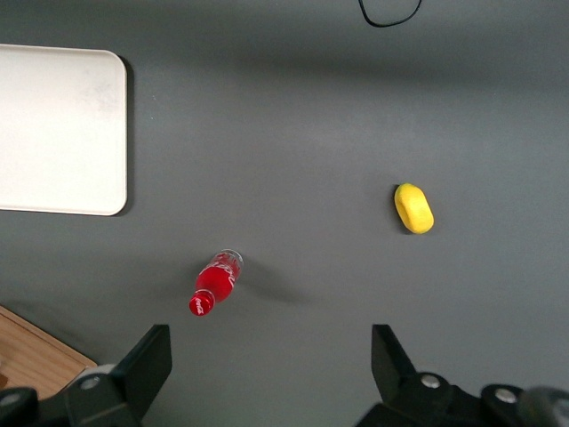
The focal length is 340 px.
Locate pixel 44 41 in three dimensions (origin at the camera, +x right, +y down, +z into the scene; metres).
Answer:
(-0.398, -0.280, 0.551)

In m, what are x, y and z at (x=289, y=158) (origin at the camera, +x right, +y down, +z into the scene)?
(0.001, -0.092, 0.576)

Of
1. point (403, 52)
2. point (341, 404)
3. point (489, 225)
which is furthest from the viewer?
point (341, 404)

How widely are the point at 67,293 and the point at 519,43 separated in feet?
2.893

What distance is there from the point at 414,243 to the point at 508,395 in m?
0.534

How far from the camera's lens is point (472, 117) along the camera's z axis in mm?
566

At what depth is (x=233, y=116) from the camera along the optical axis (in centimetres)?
56.7

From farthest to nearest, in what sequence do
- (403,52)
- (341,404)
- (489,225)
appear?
(341,404) > (489,225) > (403,52)

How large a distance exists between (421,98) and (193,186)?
40.9cm

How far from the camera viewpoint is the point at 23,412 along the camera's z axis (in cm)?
8.8

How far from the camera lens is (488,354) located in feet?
2.045

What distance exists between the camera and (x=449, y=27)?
1.797ft

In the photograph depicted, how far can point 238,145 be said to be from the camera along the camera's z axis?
57.4 centimetres

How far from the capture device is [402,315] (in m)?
0.613

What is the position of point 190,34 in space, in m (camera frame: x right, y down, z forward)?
(-0.159, -0.290, 0.550)

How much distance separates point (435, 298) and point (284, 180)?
0.341 metres

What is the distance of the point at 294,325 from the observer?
2.022ft

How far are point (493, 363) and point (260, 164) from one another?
0.560 m

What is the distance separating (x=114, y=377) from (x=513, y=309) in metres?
0.694

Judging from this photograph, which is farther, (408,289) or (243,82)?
(408,289)

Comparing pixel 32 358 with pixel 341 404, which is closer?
pixel 32 358

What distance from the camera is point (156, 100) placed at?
1.849 feet
